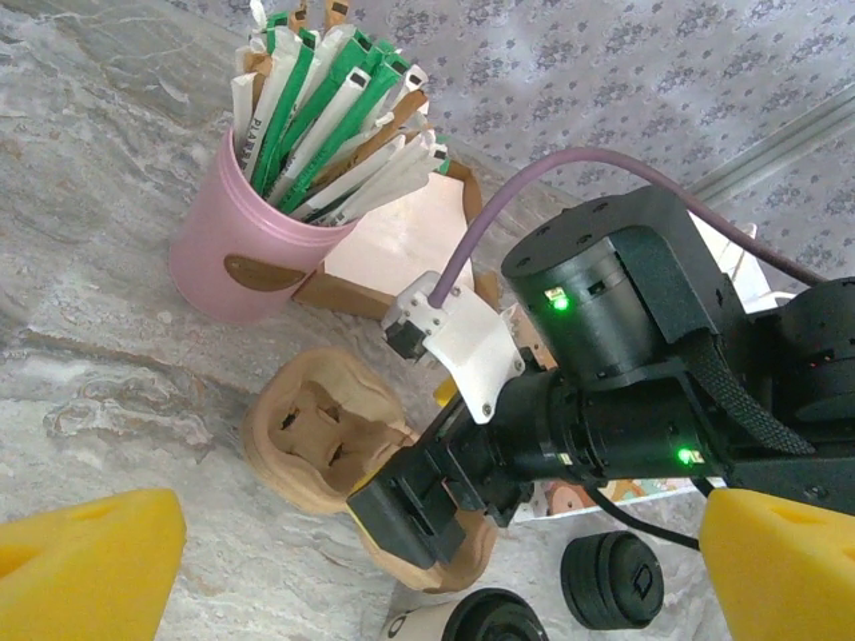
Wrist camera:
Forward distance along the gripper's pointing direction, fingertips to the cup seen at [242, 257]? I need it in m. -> Estimated 0.272m.
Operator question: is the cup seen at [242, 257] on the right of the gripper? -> nope
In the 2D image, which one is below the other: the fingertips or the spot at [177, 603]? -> In the 2D image, the spot at [177, 603] is below the fingertips.
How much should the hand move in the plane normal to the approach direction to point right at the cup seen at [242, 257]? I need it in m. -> You'd move 0.136m left and 0.043m down.
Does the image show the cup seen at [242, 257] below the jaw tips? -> Nope.
